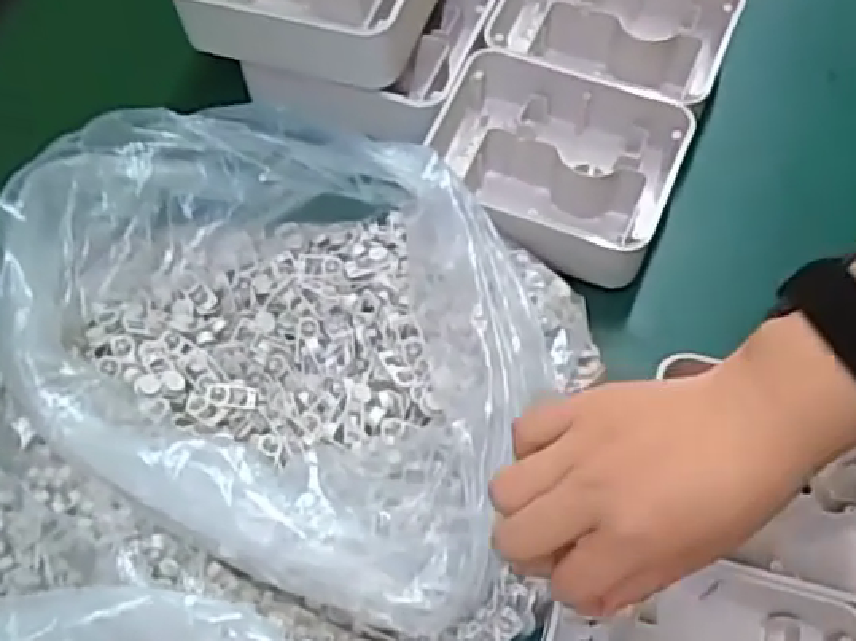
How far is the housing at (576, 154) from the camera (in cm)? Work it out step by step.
Opposite edges: (434, 121), (664, 212)
Physical size ≈ 13.5 cm
Apparent size = √((664 − 434)² + (212 − 121)²) = 247 px
Focal length ≈ 940 px
Distance = focal length × physical size ÷ apparent size = 940 × 13.5 ÷ 247 = 51.4 cm
